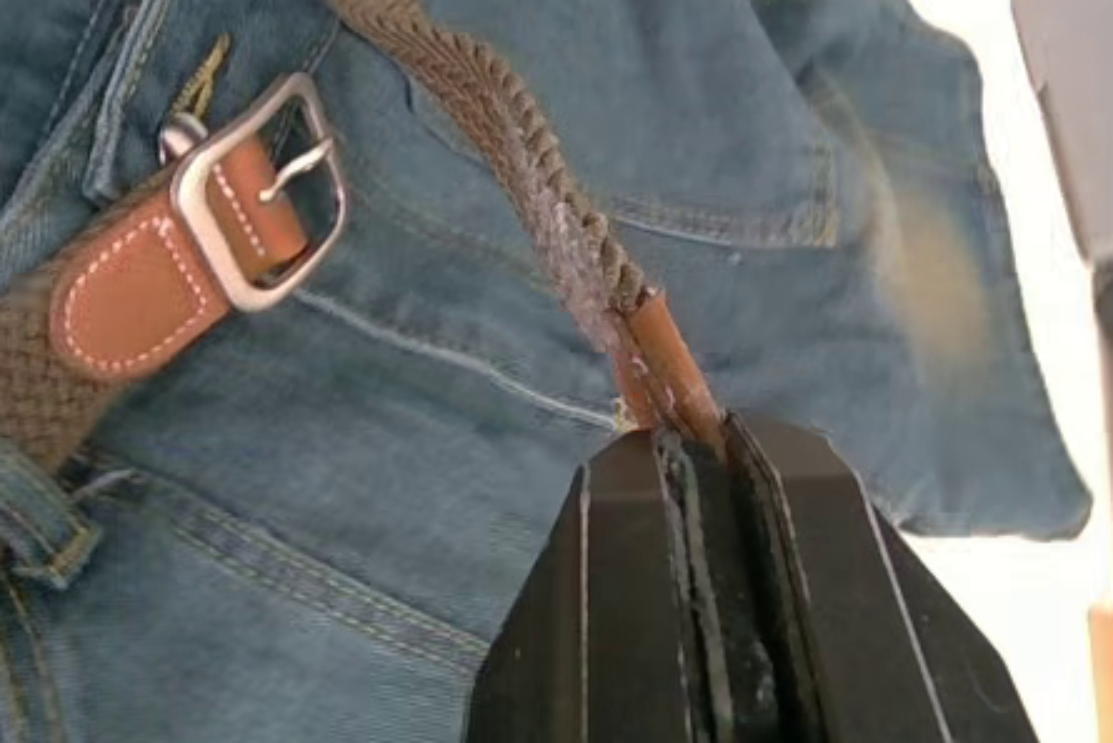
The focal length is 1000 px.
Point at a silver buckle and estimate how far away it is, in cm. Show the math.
Location: (191, 178)
Edges: (229, 122), (316, 266)
Span in the image = √((316 - 229)² + (266 - 122)²) = 168 px
Actual span ≈ 3.6 cm
Distance from the camera = focal length × actual span / span in the image = 1000 × 3.6 / 168 = 21.4 cm
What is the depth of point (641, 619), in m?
0.064
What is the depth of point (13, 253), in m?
0.179
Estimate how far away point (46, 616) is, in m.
0.184
